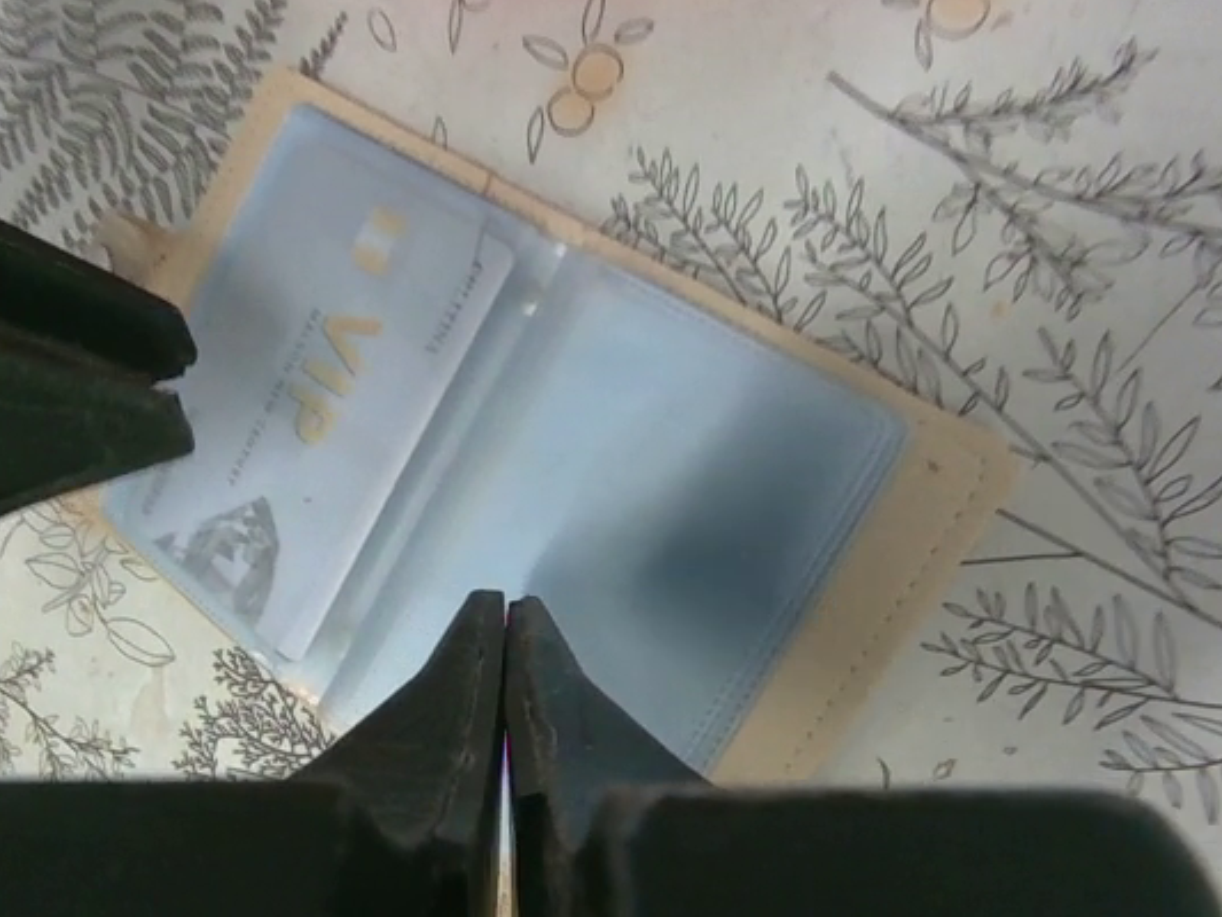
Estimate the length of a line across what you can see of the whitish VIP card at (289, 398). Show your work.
Actual size ≈ 9.1 cm
Endpoints: (188, 589), (408, 176)
Size in the image = sqrt((408 - 188)^2 + (589 - 176)^2) = 468 px
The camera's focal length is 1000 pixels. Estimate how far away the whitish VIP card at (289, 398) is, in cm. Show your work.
Depth = focal length * actual size / size in the image = 1000 * 9.1 / 468 = 19.4 cm
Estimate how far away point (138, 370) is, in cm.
16.7
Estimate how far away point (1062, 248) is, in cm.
14.3
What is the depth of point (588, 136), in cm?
17.6
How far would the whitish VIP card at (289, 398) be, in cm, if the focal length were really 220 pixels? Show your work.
Depth = focal length * actual size / size in the image = 220 * 9.1 / 468 = 4.3 cm
